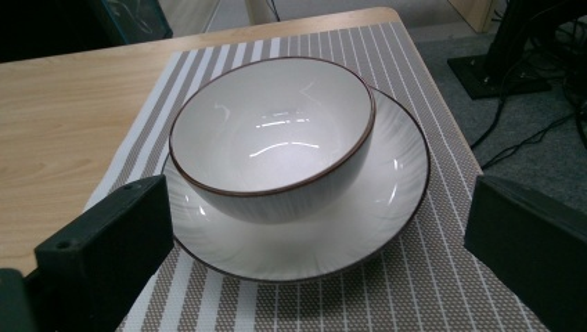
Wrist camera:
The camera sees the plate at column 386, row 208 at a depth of 19.2 centimeters.
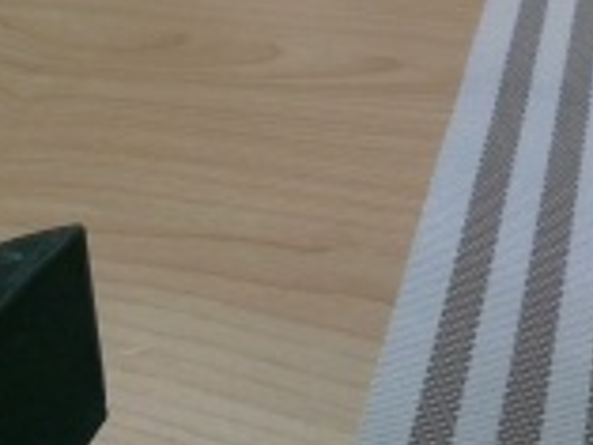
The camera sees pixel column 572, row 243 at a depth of 25.2 centimeters.
